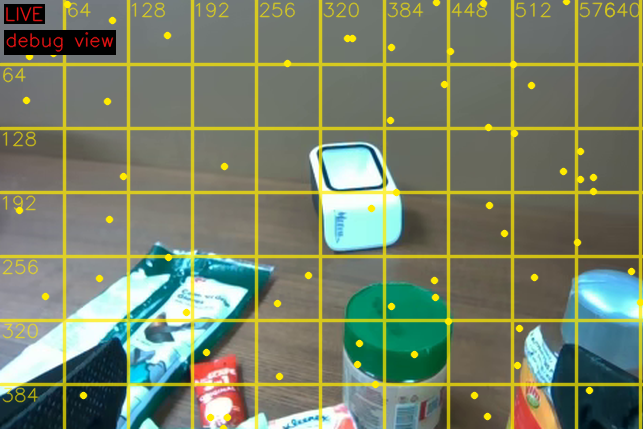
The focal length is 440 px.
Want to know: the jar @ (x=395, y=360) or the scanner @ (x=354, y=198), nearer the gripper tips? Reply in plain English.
Of the jar @ (x=395, y=360) and the scanner @ (x=354, y=198), the manipulator's fingertips sit nearer to the jar.
